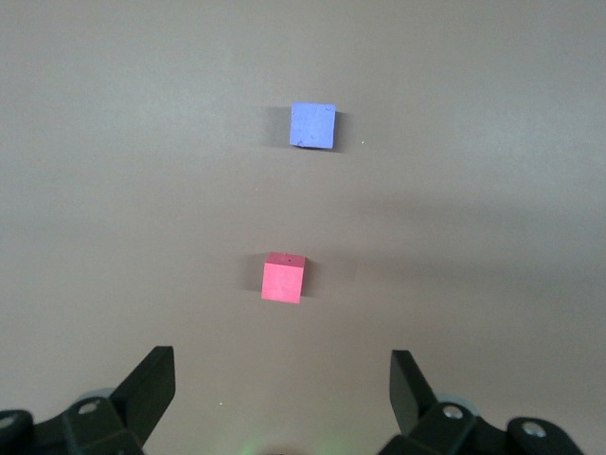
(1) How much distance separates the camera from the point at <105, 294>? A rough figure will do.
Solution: 25 in
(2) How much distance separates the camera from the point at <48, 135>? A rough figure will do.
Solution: 23 in
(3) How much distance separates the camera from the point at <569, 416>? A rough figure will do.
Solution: 26 in
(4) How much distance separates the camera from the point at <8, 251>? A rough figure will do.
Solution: 25 in
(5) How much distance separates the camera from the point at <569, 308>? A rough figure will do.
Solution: 24 in
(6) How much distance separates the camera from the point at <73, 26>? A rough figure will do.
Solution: 22 in
